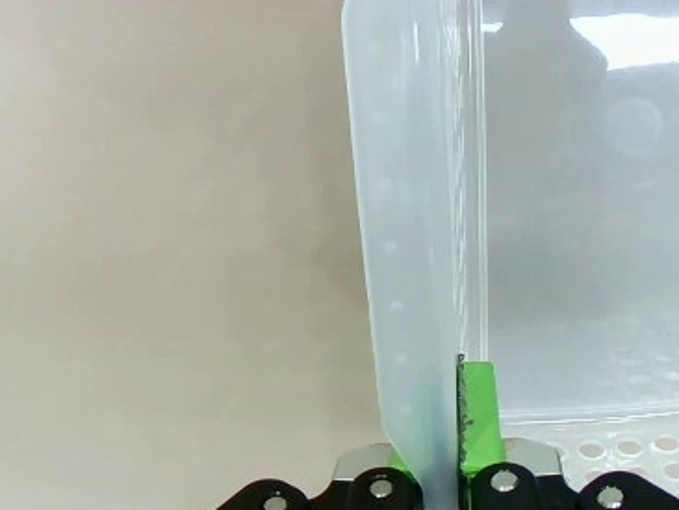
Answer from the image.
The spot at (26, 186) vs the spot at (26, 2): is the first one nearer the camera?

no

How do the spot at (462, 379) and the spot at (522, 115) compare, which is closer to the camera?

spot at (462, 379)

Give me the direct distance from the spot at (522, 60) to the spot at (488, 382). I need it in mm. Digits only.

86

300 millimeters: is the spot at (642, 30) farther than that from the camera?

no

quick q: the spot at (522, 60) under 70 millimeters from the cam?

no

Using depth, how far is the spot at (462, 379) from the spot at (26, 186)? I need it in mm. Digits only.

150

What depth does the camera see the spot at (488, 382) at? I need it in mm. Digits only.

126

